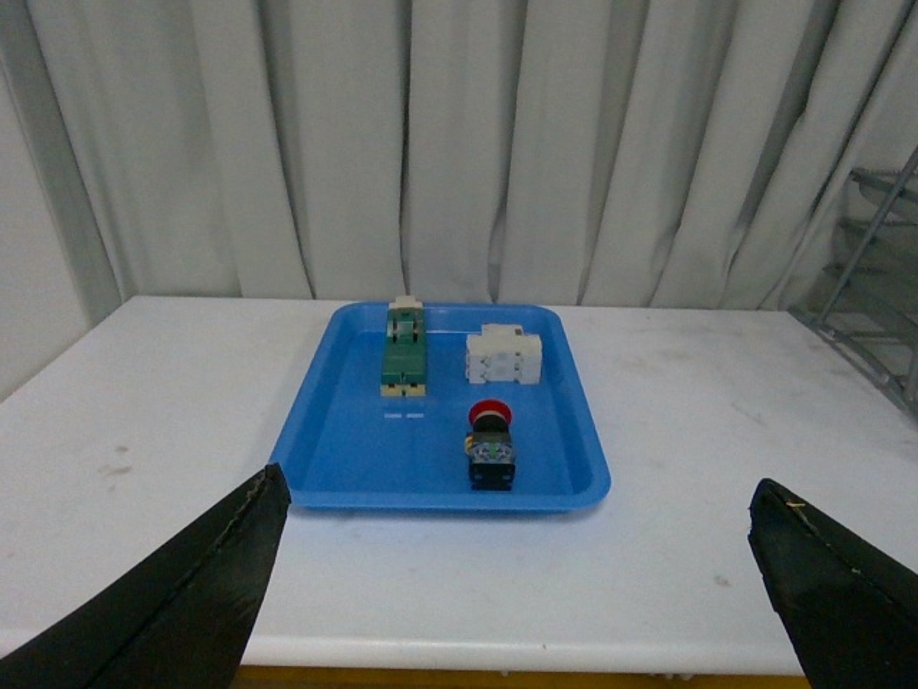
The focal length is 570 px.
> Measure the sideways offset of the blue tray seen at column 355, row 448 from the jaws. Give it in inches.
3.9 in to the left
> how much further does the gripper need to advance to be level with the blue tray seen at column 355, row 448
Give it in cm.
approx. 32.0 cm
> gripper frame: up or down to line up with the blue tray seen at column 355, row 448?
down
